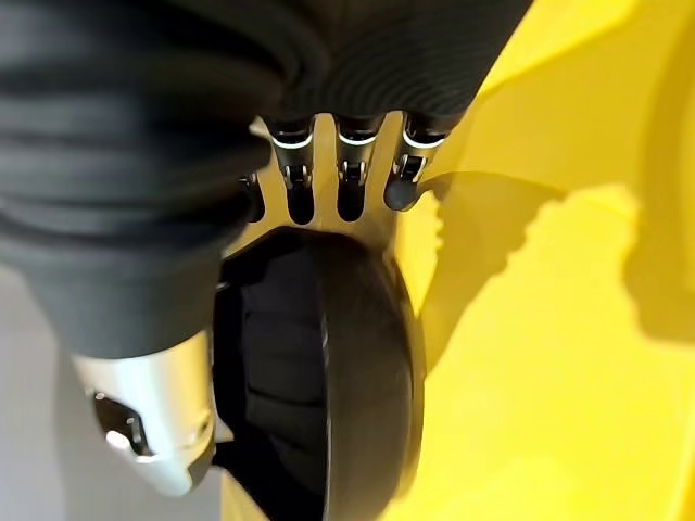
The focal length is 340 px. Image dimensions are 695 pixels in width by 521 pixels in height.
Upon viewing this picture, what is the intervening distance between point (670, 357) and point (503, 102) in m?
0.130

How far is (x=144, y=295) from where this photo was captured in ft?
0.199

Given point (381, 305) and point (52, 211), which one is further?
point (381, 305)

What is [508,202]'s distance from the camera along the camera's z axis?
0.556 ft

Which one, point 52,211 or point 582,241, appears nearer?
point 52,211

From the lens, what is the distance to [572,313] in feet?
0.504

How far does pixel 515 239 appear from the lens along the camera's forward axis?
0.169 m

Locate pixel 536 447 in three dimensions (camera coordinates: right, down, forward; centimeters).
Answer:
(10.0, 8.4, 16.8)

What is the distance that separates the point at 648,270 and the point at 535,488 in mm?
115

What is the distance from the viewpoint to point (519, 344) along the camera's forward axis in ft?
0.561

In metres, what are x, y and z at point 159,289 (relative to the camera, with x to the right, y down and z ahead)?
(-0.030, 0.002, 0.061)

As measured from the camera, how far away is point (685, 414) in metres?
0.129

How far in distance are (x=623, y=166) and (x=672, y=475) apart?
125 mm

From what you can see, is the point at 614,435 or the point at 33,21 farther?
the point at 614,435

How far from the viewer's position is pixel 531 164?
0.161m

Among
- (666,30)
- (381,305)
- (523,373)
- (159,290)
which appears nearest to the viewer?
(159,290)

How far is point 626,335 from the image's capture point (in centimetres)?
14.1

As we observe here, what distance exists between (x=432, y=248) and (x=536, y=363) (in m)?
0.080

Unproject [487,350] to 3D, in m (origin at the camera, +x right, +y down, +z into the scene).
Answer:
(0.083, 0.039, 0.183)

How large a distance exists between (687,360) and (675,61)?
0.112m

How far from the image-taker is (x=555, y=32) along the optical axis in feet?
0.489

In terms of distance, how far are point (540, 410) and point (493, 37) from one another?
0.539 feet

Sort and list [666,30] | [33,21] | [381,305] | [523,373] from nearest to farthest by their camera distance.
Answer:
[33,21]
[666,30]
[523,373]
[381,305]
